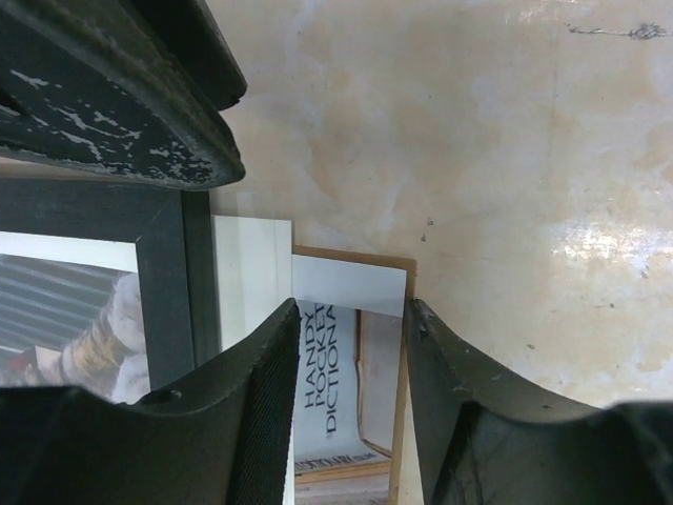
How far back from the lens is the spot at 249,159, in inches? Approx. 6.1 inches
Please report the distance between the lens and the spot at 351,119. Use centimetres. Approx. 14.1 centimetres
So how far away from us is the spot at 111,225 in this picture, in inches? Approx. 6.2 inches
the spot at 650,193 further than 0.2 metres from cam Nope
